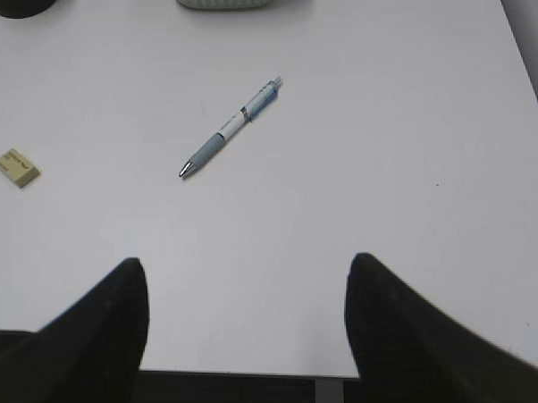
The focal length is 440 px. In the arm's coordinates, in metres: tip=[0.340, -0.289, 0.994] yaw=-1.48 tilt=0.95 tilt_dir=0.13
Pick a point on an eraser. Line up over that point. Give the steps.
Eraser: at (12, 163)
Going straight down, the gripper lands at: (262, 388)
Error right in the picture ≈ -0.208 m
Error up in the picture ≈ 0.181 m
Picture right, in the arm's axes = (cos(yaw), sin(yaw)) = (cos(-1.48), sin(-1.48)) = (0.091, -0.996)
Picture up, in the arm's axes = (-sin(yaw), cos(yaw)) = (0.996, 0.091)
Move = error right × picture right + error up × picture up = -0.208 × (0.091, -0.996) + 0.181 × (0.996, 0.091) = (0.161, 0.224) m
Target = tip + move = (0.340, -0.289) + (0.161, 0.224) = (0.501, -0.065) m
Length of the move = √(0.161² + 0.224²) = 0.276 m
Lined up before moving (within 0.02 m)? 0.276 ≥ 0.02, so no
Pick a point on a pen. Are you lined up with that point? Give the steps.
Pen: at (266, 96)
Going straight down, the gripper lands at: (262, 388)
Error right in the picture ≈ 0.012 m
Error up in the picture ≈ 0.252 m
Picture right, in the arm's axes = (cos(yaw), sin(yaw)) = (cos(-1.48), sin(-1.48)) = (0.091, -0.996)
Picture up, in the arm's axes = (-sin(yaw), cos(yaw)) = (0.996, 0.091)
Move = error right × picture right + error up × picture up = 0.012 × (0.091, -0.996) + 0.252 × (0.996, 0.091) = (0.252, 0.011) m
Target = tip + move = (0.340, -0.289) + (0.252, 0.011) = (0.592, -0.278) m
Length of the move = √(0.252² + 0.011²) = 0.252 m
Lined up (within 0.02 m)? 0.252 ≥ 0.02, so no
